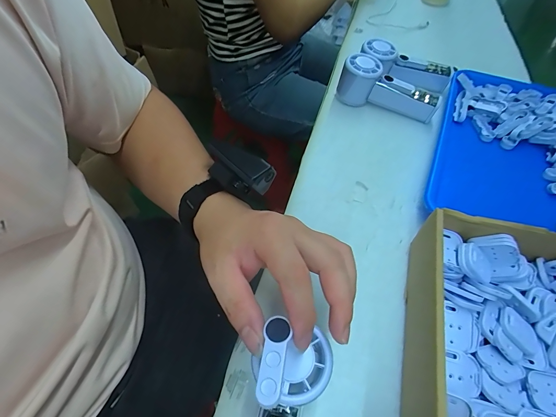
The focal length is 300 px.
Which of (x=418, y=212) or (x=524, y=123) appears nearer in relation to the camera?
(x=418, y=212)

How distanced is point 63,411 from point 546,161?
23.62 inches

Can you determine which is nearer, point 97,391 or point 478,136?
point 97,391

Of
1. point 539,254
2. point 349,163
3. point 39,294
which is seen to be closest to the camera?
point 39,294

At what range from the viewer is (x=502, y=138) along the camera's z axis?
423 millimetres

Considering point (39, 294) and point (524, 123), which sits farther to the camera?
point (524, 123)

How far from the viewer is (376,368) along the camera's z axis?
261mm

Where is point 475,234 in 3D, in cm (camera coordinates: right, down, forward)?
(19.3, 2.5, 28.9)

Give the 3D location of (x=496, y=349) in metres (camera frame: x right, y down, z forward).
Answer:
(0.190, 0.123, 0.257)

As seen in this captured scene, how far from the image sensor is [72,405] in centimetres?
22.8

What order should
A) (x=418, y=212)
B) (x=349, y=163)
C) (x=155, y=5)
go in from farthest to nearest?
(x=155, y=5) → (x=349, y=163) → (x=418, y=212)

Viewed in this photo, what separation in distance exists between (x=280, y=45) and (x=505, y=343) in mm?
700

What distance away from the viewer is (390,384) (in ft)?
0.834

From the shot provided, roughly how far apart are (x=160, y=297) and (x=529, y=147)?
534mm

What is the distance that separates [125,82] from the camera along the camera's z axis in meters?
0.300

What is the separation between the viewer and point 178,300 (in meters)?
0.356

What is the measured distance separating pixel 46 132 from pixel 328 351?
250 millimetres

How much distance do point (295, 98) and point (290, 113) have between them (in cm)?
4.5

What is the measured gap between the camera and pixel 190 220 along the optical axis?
0.930ft

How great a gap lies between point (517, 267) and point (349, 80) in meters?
0.326

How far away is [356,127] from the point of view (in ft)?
1.467

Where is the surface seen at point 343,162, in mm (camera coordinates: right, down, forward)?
(89, -62, 403)

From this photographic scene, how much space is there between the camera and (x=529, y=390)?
0.783 ft
